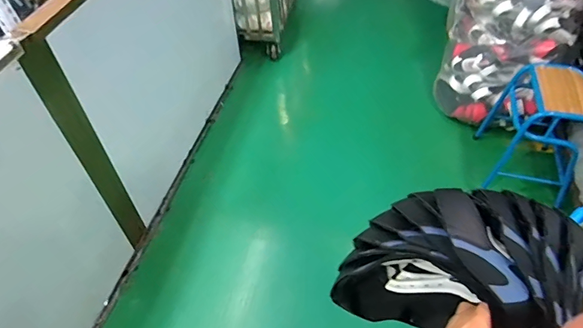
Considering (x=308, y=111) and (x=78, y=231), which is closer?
(x=78, y=231)

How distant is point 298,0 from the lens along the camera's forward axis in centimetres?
258.4

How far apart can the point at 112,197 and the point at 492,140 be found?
1.66 m

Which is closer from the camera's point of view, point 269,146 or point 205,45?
point 205,45

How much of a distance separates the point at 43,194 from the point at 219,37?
125.4 cm

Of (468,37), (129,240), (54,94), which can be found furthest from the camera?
(468,37)

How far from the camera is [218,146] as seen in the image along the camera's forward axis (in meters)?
2.08

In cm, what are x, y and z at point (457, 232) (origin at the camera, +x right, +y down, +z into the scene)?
(18.1, 7.5, 43.3)

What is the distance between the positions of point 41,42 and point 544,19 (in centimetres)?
177.8

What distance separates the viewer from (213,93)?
210.3cm

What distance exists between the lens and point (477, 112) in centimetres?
188.0

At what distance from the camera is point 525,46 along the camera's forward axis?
1.70 metres

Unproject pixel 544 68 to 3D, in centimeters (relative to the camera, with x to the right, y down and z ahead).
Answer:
(96.3, -36.4, 150.0)

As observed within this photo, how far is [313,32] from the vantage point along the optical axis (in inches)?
94.06

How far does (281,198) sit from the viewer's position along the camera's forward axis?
220.8 cm

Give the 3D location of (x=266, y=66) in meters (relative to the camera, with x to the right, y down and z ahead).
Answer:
(-0.139, -0.558, 2.333)

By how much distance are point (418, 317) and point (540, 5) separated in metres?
1.59

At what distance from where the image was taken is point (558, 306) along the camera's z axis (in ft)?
1.30

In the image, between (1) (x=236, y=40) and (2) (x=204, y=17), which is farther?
(1) (x=236, y=40)

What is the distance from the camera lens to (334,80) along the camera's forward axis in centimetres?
234.7

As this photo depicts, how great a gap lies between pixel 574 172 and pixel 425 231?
148.9 centimetres

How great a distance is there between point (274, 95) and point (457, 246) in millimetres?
1979

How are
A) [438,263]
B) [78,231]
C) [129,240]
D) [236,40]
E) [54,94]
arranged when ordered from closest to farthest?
[438,263], [54,94], [78,231], [129,240], [236,40]
